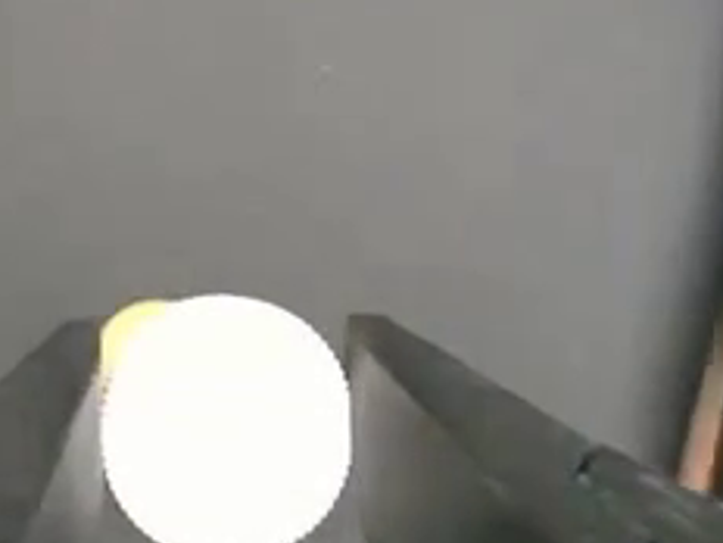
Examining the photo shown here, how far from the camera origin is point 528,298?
215 mm

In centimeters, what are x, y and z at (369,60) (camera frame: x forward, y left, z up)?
(20.9, -0.1, 4.3)

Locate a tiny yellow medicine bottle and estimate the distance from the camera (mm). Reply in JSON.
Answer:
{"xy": [222, 432], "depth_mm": 104}

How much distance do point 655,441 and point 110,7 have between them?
139 mm

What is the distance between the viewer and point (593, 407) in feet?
0.717

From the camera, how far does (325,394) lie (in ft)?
0.355

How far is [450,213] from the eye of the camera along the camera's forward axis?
0.211m

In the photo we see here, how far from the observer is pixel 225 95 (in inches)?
7.92

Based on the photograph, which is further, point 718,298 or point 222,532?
point 718,298

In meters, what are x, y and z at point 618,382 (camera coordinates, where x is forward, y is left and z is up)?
(0.220, -0.049, -0.021)

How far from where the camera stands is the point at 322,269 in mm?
205

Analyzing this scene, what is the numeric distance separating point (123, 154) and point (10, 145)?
0.023m

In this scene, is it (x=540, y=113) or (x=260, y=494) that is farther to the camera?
(x=540, y=113)

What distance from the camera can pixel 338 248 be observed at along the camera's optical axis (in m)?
0.206

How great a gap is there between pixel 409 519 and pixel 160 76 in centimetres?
13.2

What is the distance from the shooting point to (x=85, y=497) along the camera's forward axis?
83 mm

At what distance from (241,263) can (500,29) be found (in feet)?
0.236

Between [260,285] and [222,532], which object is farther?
[260,285]
